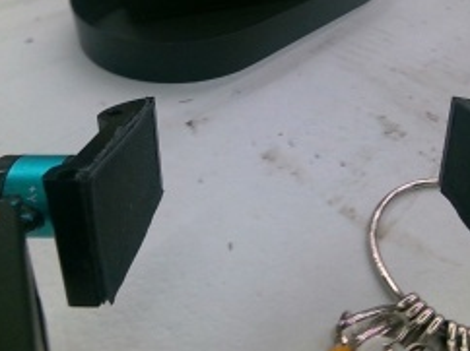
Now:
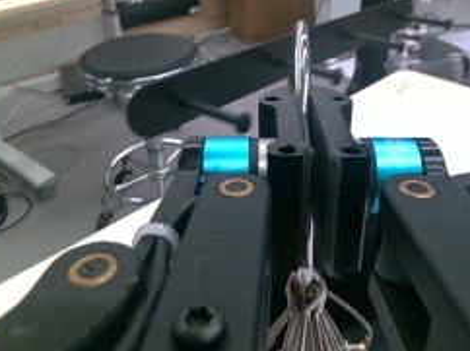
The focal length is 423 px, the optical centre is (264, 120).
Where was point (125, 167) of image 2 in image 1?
hidden
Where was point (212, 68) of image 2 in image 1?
moved
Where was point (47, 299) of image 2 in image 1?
on the gripper
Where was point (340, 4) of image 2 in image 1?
out of view
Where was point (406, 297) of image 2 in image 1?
on the gripper
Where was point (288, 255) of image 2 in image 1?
on the gripper
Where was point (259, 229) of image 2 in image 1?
on the gripper
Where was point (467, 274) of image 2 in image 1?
on the gripper
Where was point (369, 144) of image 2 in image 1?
on the gripper
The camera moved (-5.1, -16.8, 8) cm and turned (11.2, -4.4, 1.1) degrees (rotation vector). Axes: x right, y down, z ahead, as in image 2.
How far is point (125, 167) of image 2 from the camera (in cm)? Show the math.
Same point in image 1: hidden, so can't triangulate
Estimated depth ~ 146.6 cm
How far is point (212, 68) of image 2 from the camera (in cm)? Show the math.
Same point in image 1: it moved, so can't triangulate
Estimated depth ~ 20.1 cm
